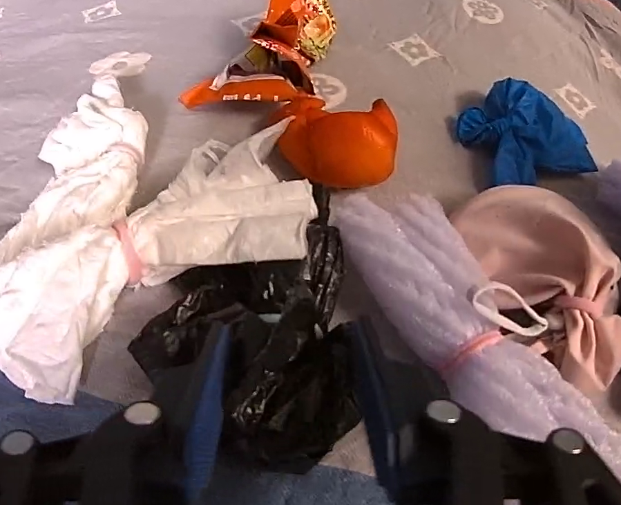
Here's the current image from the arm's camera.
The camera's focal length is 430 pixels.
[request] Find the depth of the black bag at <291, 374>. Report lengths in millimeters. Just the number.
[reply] 117
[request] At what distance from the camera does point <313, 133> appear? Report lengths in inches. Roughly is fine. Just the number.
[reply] 8
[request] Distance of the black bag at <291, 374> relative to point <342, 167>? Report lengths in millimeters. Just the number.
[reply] 108
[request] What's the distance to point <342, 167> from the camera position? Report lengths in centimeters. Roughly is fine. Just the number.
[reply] 19
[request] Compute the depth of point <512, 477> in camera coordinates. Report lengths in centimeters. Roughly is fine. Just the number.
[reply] 7
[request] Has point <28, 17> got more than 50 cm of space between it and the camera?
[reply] no
